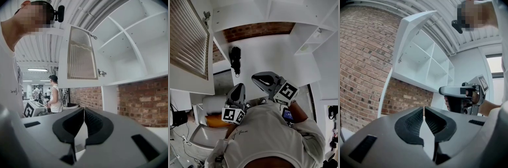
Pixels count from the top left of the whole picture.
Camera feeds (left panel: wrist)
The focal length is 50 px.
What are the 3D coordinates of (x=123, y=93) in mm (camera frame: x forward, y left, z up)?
(462, -443, -111)

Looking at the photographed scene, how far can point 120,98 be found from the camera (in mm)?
495

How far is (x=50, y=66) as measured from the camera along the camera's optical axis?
290.5cm

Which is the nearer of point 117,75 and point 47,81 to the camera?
point 117,75

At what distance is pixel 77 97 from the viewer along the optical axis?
4.955 feet

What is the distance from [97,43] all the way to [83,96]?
1.067m

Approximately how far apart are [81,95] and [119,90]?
936mm

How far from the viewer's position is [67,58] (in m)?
0.262

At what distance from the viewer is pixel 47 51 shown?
1.653 meters

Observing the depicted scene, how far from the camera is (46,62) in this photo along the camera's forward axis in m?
2.320

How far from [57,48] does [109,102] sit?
94.27 inches

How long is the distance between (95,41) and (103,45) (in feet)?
0.544

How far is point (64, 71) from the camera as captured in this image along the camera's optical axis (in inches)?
9.61

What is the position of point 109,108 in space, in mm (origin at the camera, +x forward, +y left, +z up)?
(379, -220, -215)

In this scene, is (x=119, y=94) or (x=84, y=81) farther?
(x=119, y=94)

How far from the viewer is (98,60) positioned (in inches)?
15.15

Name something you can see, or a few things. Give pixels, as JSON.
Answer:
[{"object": "person", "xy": [55, 95]}, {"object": "bare white shelves", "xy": [135, 42]}]

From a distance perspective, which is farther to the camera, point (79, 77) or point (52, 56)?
point (52, 56)
